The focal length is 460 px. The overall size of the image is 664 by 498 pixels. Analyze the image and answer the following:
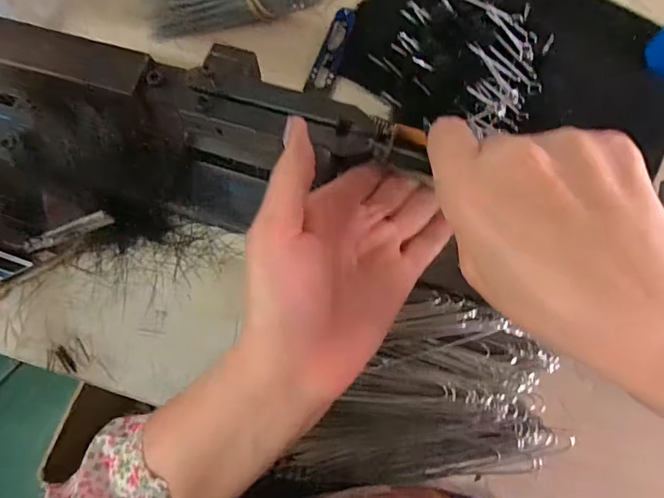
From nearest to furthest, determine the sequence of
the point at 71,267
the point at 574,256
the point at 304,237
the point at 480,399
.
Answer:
the point at 574,256
the point at 304,237
the point at 480,399
the point at 71,267

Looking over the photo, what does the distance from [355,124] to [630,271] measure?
162 mm

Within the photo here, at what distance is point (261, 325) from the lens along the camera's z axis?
0.213m

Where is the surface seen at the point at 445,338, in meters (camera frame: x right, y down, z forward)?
(0.085, 0.067, 0.347)

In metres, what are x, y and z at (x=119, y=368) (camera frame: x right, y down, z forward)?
(-0.181, 0.102, 0.402)

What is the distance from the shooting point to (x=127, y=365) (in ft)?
1.322

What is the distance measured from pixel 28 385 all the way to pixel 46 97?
1.063 meters

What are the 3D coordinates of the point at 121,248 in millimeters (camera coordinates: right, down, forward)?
(-188, -1, 421)

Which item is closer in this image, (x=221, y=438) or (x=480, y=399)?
(x=221, y=438)

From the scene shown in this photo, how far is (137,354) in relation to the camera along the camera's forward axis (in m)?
0.402

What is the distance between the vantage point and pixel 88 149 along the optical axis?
39.4 centimetres

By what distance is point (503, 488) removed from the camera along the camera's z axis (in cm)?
37.5

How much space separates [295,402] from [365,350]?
0.041 meters

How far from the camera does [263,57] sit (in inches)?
18.45

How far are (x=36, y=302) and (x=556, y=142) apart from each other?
0.427 metres

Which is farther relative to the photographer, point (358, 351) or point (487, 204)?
point (358, 351)

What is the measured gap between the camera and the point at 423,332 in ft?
1.148

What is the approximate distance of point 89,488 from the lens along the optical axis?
238 millimetres

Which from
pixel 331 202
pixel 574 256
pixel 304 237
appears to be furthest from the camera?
pixel 331 202

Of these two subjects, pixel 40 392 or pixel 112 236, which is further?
pixel 40 392

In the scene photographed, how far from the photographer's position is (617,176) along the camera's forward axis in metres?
0.165

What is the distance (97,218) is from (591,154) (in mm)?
323

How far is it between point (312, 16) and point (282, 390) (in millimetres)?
378
